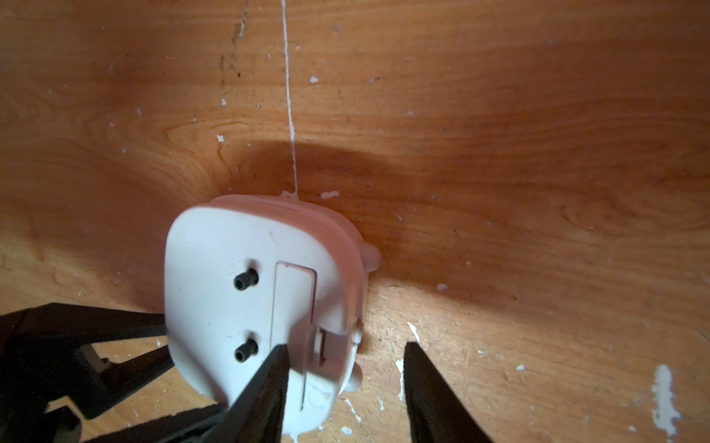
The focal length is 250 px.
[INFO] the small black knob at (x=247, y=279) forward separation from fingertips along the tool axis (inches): 0.6
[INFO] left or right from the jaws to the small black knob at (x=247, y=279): left
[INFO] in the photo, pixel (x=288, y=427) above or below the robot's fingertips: below
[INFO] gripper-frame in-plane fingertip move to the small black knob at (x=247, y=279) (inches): left: 1.6 and up: 0.9
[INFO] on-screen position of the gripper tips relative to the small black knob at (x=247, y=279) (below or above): below
